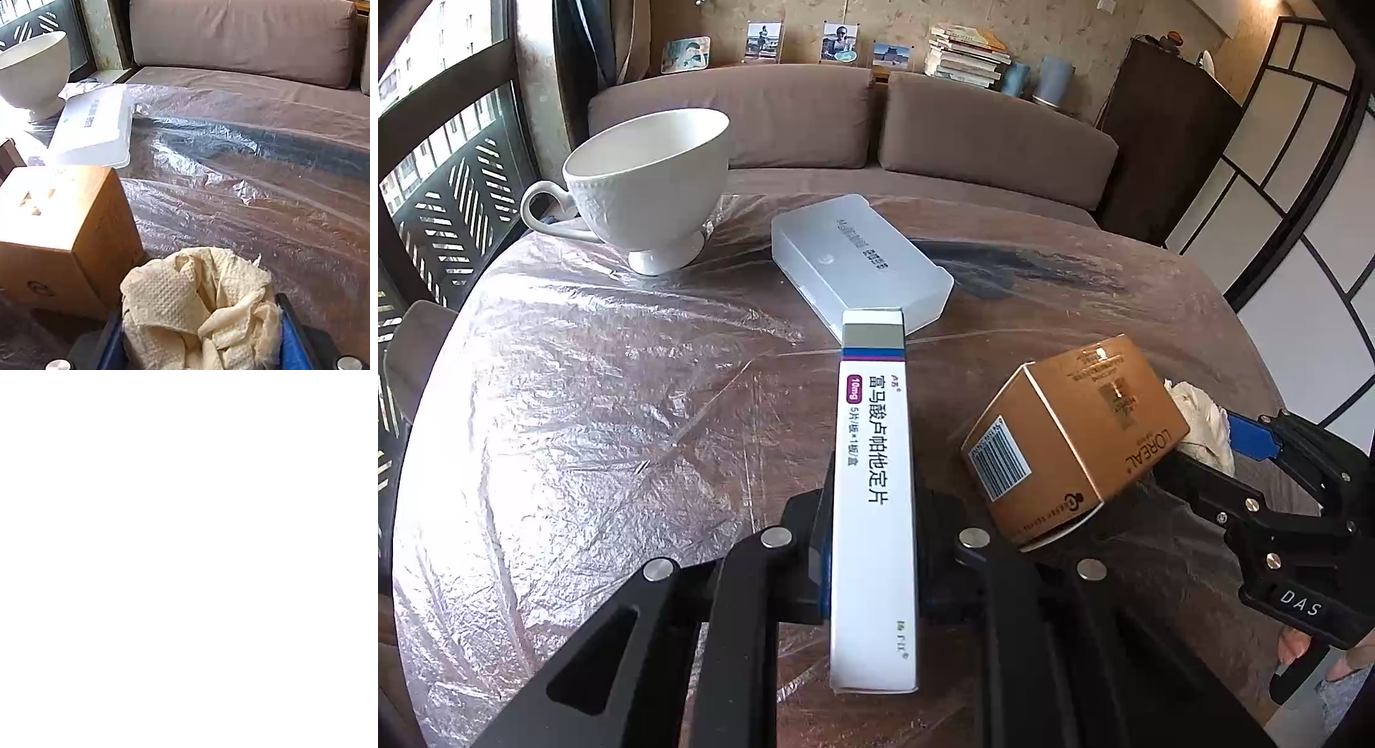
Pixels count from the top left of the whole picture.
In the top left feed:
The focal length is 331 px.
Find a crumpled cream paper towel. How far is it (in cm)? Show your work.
Pixel: (202, 320)
Endpoints: (124, 331), (279, 318)
Apparent size = √((279 − 124)² + (331 − 318)²) = 156 px
Actual size ≈ 4.9 cm
Distance = focal length × actual size / apparent size = 331 × 4.9 / 156 = 10.4 cm
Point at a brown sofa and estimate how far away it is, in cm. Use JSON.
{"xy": [247, 37], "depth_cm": 109.9}
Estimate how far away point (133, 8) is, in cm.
118.3
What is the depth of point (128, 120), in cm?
22.9
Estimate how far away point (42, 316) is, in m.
0.151
